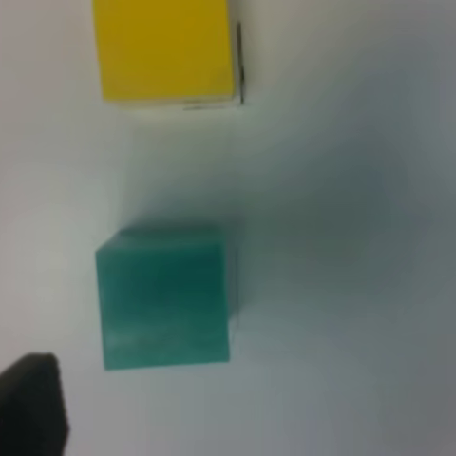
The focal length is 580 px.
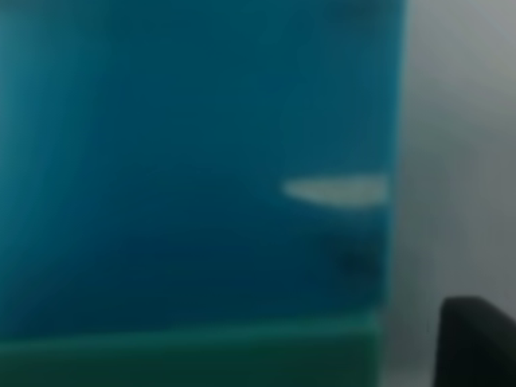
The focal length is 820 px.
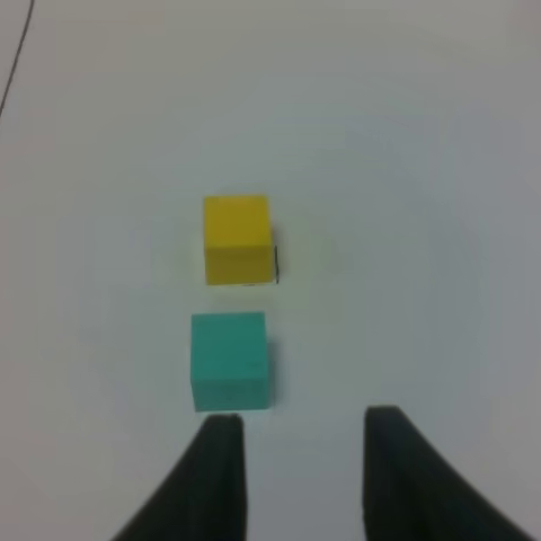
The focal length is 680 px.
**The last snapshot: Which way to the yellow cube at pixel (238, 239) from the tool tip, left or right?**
left

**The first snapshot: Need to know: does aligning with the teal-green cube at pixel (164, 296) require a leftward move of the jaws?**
yep

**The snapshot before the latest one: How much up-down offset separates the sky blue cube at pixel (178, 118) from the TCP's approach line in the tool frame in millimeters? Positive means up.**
45

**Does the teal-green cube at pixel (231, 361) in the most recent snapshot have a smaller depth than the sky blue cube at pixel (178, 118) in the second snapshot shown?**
nope

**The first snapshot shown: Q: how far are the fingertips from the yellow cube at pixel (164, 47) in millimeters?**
108

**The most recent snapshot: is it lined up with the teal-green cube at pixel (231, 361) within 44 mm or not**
nope

